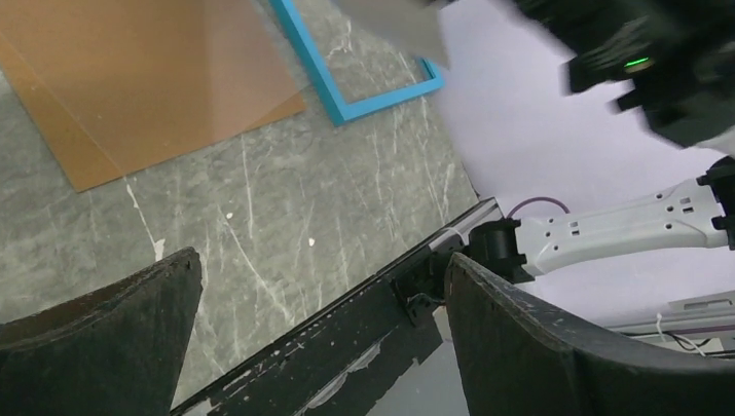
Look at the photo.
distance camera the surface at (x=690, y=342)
That's 74 cm.

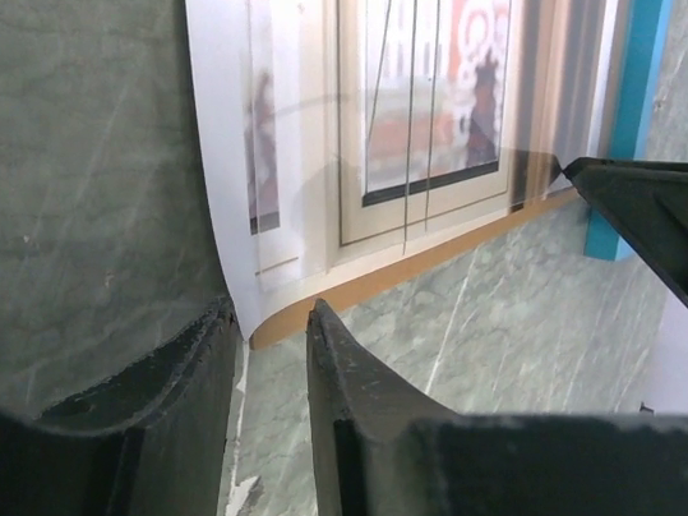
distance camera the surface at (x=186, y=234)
That's 15 cm.

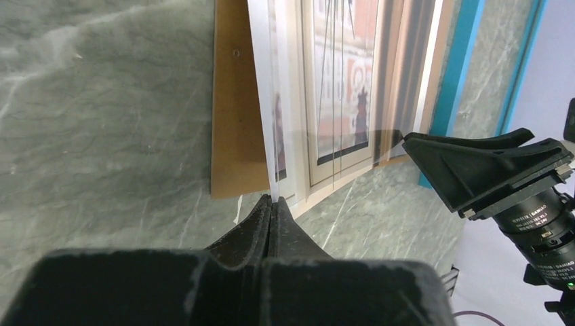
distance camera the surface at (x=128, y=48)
That's 15 cm.

